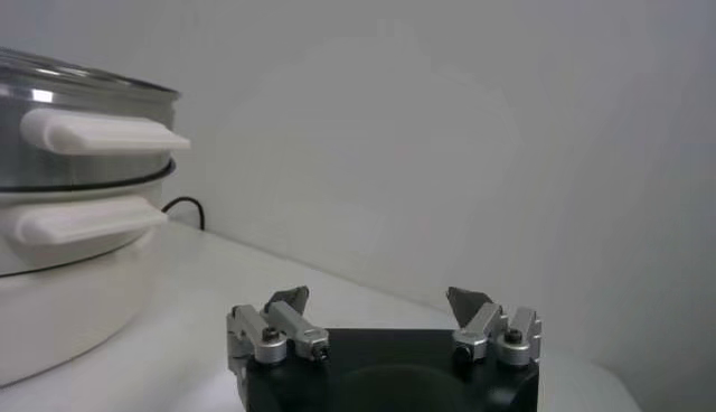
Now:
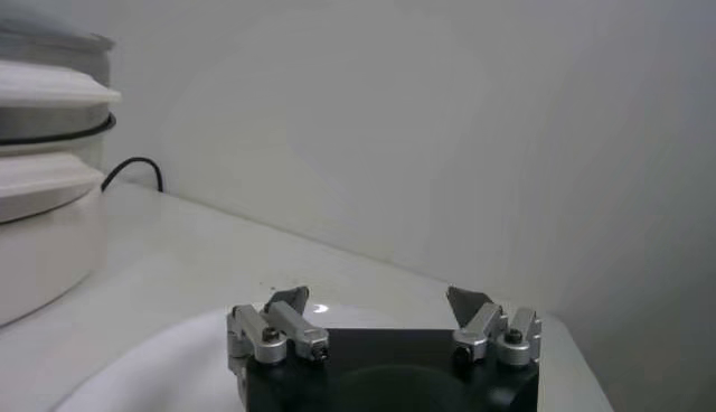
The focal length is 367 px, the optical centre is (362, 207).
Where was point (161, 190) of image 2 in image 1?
[203, 229]
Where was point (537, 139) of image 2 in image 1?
[583, 185]
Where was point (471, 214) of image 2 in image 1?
[515, 260]
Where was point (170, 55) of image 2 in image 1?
[220, 102]
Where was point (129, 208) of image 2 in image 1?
[173, 247]
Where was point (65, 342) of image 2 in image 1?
[118, 383]
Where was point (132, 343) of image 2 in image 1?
[181, 387]
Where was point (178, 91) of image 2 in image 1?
[225, 135]
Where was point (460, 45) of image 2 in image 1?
[502, 93]
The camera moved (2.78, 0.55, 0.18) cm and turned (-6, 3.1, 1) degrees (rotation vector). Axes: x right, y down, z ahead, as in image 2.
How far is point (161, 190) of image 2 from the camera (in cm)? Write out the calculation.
Match in image 1: (203, 229)
Lens distortion: small
With the camera's turn undone = (203, 229) rotated by (6, -3.1, -1) degrees = (179, 194)
Disparity in x = 179 − 161 = 18 px
Pixels from centre = 179 − 362 = -183 px
Depth = (focal length × move right − pixels from centre × move ahead) / disparity = (367 × 2.78 − (-183) × 0.18) / 18 = (1020.26 − (-32.94)) / 18 = 1053.2 / 18 = 58.5 cm
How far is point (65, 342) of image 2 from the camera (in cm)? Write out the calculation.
Match in image 1: (118, 383)
Lens distortion: small
With the camera's turn undone = (118, 383) rotated by (6, -3.1, -1) degrees = (103, 348)
Disparity in x = 103 − 65 = 38 px
Pixels from centre = 103 − 362 = -259 px
Depth = (focal length × move right − pixels from centre × move ahead) / disparity = (367 × 2.78 − (-259) × 0.18) / 38 = (1020.26 − (-46.62)) / 38 = 1066.88 / 38 = 28.1 cm
